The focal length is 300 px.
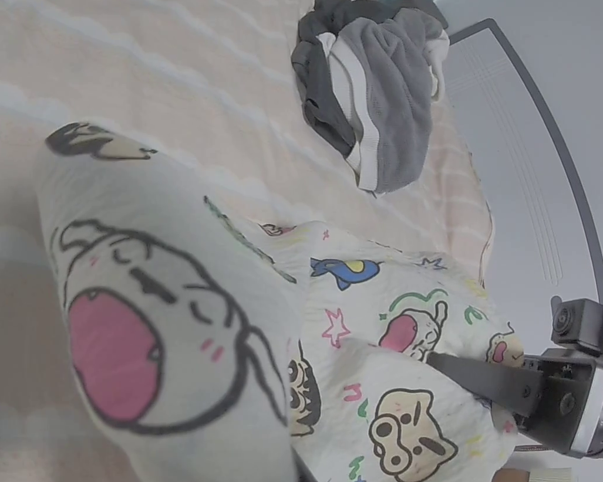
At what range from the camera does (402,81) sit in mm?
387

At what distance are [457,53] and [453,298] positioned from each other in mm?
1500

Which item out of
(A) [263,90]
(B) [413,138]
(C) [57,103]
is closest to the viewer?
(C) [57,103]

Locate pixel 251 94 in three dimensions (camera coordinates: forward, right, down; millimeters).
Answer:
(259, -41, -134)

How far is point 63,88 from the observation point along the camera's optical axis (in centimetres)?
12.6

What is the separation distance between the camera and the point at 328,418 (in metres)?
0.130

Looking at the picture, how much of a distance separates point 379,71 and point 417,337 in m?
0.339

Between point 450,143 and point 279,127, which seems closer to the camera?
point 279,127

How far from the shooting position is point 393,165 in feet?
1.280

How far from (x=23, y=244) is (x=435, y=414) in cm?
21.7

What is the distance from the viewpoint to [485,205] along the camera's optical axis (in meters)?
0.864

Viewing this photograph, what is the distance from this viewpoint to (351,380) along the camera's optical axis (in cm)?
14.4

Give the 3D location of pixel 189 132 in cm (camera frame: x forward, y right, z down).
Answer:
(19.2, -7.4, -7.5)

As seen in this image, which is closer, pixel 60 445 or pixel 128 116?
pixel 60 445

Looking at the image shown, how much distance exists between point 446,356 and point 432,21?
516 mm

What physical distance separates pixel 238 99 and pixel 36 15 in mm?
166

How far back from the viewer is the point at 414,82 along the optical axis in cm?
40.1

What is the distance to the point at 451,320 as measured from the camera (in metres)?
0.177

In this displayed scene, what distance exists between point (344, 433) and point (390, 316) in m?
0.073

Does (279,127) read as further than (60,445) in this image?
Yes

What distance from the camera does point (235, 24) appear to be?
27.7 cm

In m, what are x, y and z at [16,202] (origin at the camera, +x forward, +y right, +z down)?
(0.099, -0.126, -0.020)

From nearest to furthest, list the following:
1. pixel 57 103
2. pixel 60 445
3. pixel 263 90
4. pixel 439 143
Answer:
pixel 60 445 < pixel 57 103 < pixel 263 90 < pixel 439 143
